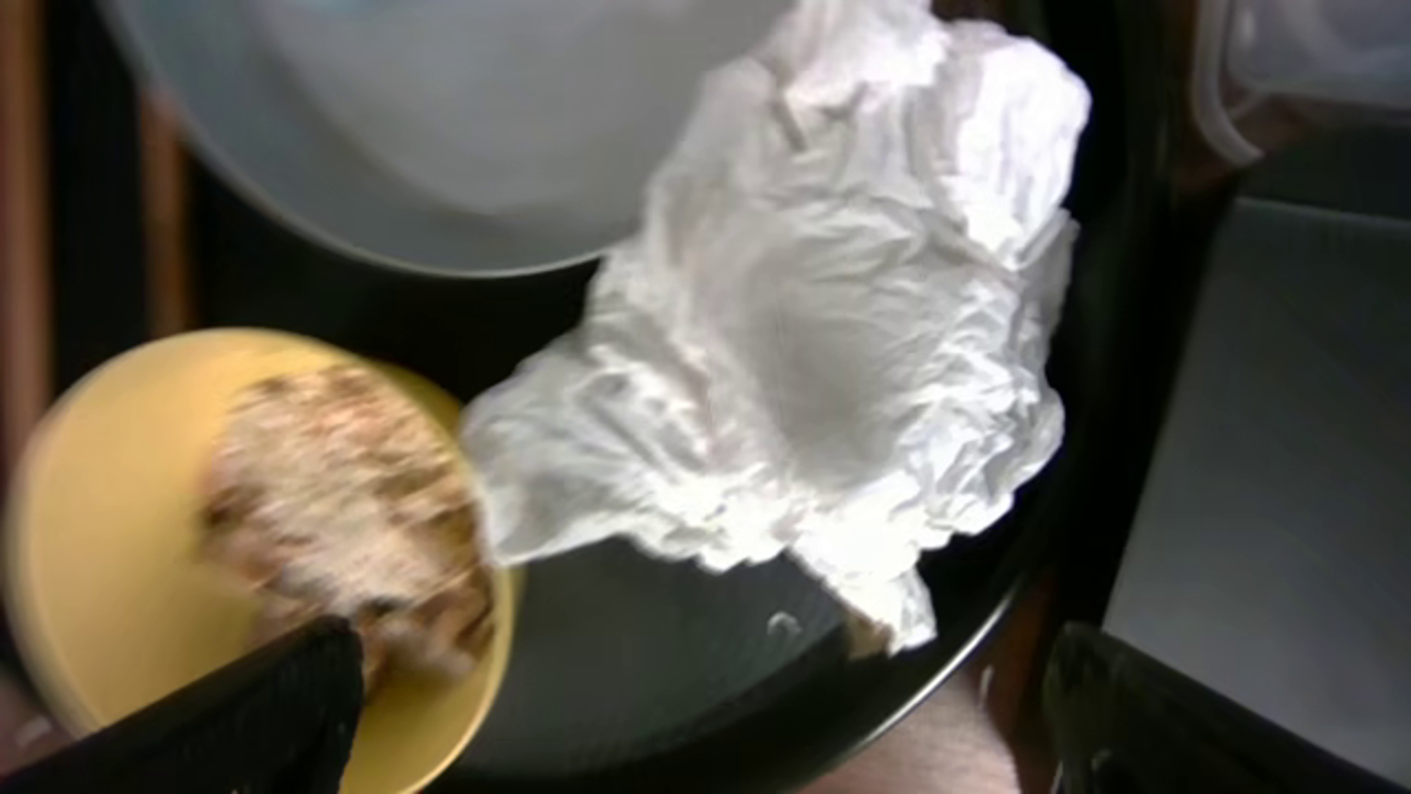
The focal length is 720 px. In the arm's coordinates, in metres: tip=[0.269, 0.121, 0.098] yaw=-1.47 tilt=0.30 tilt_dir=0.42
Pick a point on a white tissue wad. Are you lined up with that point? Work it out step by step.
White tissue wad: pixel (790, 404)
Going straight down, the gripper lands at: (736, 467)
Error right in the image ≈ 0.014 m
Error up in the image ≈ 0.025 m
Image right, in the arm's axes = (cos(yaw), sin(yaw)) = (cos(-1.47), sin(-1.47)) = (0.101, -0.995)
Image up, in the arm's axes = (-sin(yaw), cos(yaw)) = (0.995, 0.101)
Move = error right · image right + error up · image up = 0.014 · (0.101, -0.995) + 0.025 · (0.995, 0.101) = (0.026, -0.011) m
New position = tip + move = (0.269, 0.121) + (0.026, -0.011) = (0.295, 0.110) m
Length of the move = √(0.026² + (-0.011)²) = 0.028 m
Lined up (within 0.02 m)? 0.028 ≥ 0.02, so no
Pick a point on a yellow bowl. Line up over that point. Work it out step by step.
Yellow bowl: pixel (128, 620)
Going straight down, the gripper lands at: (736, 467)
Error right in the image ≈ -0.169 m
Error up in the image ≈ -0.045 m
Image right, in the arm's axes = (cos(yaw), sin(yaw)) = (cos(-1.47), sin(-1.47)) = (0.101, -0.995)
Image up, in the arm's axes = (-sin(yaw), cos(yaw)) = (0.995, 0.101)
Move = error right · image right + error up · image up = -0.169 · (0.101, -0.995) + (-0.045) · (0.995, 0.101) = (-0.062, 0.164) m
New position = tip + move = (0.269, 0.121) + (-0.062, 0.164) = (0.207, 0.285) m
Length of the move = √((-0.062)² + 0.164²) = 0.175 m
Lined up before moving (within 0.02 m)? 0.175 ≥ 0.02, so no
